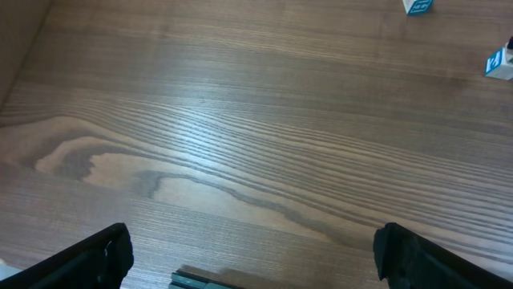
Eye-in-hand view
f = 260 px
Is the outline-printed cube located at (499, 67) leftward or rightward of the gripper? right
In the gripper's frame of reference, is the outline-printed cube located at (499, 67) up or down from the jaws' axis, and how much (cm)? 1.2 cm up
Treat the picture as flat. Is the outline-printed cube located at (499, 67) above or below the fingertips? above
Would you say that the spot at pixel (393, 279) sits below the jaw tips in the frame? yes
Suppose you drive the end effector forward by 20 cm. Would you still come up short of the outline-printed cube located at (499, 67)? yes
